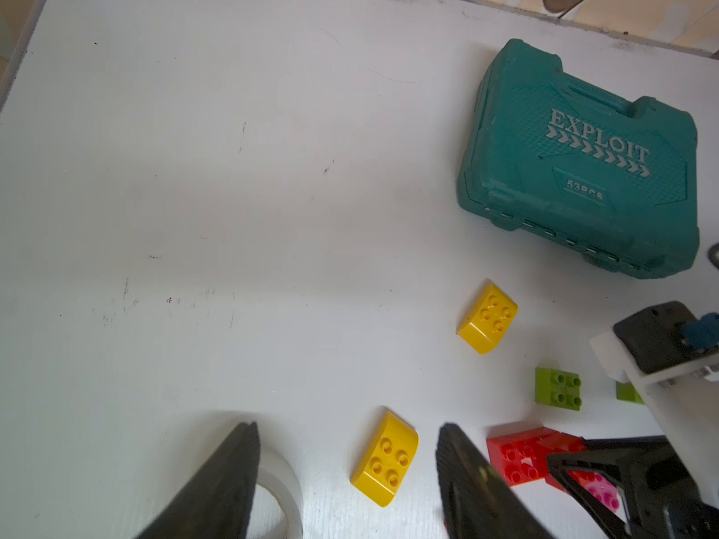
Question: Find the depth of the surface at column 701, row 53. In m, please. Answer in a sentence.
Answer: The distance between the camera and the surface at column 701, row 53 comes out to 0.484 metres.

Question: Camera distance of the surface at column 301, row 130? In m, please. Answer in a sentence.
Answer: The surface at column 301, row 130 sits 0.325 metres from the camera.

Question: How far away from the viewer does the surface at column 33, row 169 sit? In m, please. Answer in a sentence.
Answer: The image puts the surface at column 33, row 169 at a depth of 0.267 metres.

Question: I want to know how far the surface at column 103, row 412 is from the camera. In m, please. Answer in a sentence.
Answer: From where the picture was taken, the surface at column 103, row 412 is about 0.234 metres away.

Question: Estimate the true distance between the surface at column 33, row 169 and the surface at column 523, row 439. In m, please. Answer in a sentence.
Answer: As the crow flies, the surface at column 33, row 169 to the surface at column 523, row 439 is 0.506 metres.

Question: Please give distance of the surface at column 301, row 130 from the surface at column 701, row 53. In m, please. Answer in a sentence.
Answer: The distance separating the surface at column 301, row 130 and the surface at column 701, row 53 is roughly 0.635 metres.

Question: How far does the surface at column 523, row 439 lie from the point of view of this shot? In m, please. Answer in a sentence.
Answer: Seen from the camera, the surface at column 523, row 439 lies at a depth of 0.277 metres.

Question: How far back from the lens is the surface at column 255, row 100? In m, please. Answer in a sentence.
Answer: Measured from the camera, the surface at column 255, row 100 is 0.324 metres away.

